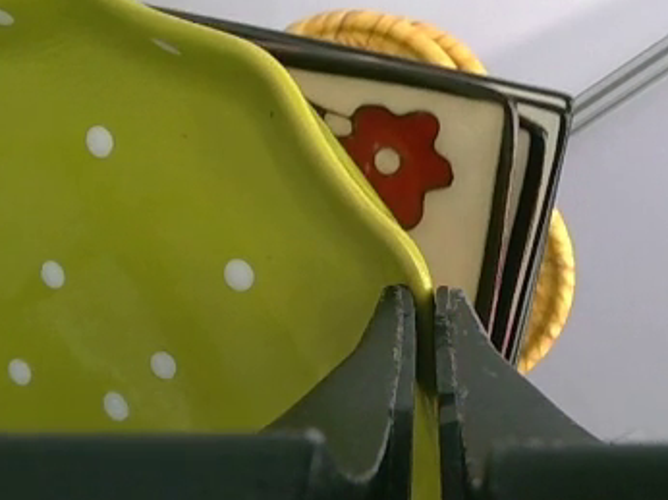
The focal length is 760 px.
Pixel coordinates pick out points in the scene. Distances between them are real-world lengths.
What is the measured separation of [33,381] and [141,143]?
0.062m

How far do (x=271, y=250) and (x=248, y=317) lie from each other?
1.6 cm

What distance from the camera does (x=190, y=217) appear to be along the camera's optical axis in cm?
17.2

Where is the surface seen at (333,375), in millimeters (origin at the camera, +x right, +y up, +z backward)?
(0, -15, -96)

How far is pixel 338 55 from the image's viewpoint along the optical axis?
22.4 centimetres

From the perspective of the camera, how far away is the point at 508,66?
750mm

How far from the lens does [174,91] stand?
17.1 cm

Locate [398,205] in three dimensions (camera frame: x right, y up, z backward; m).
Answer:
(0.021, 0.014, -0.235)

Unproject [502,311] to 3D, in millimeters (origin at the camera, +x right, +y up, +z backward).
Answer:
(59, -21, -258)

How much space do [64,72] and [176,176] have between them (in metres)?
0.036

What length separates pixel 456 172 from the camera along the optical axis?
22.4 cm

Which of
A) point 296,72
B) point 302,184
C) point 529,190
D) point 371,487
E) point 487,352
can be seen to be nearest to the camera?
point 371,487

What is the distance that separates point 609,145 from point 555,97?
2.083 feet

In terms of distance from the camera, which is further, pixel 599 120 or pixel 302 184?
pixel 599 120

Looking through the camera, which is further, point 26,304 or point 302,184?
point 26,304

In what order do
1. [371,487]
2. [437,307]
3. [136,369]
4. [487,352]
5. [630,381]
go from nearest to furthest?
[371,487] < [487,352] < [437,307] < [136,369] < [630,381]

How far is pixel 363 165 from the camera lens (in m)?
0.236

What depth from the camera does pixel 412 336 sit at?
11.7 centimetres

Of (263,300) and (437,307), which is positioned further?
(263,300)

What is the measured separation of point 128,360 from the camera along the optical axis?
0.181 m

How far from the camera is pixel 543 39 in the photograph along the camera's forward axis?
2.378 ft
